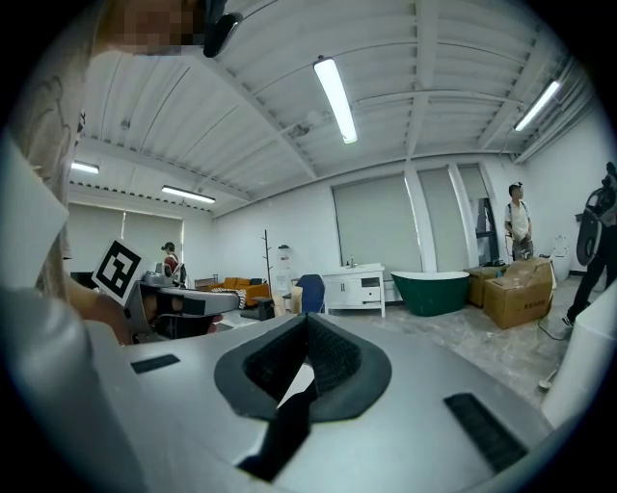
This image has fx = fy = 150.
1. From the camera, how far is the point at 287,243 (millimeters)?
~3360 millimeters.
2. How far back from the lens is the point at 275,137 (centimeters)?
~170.8 centimeters.
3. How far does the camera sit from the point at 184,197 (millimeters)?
~3176 millimeters.
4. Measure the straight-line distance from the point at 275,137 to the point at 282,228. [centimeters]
~206.3 centimeters.
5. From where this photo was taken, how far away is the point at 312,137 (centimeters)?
~202.3 centimeters.
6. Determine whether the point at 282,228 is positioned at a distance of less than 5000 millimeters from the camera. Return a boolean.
True
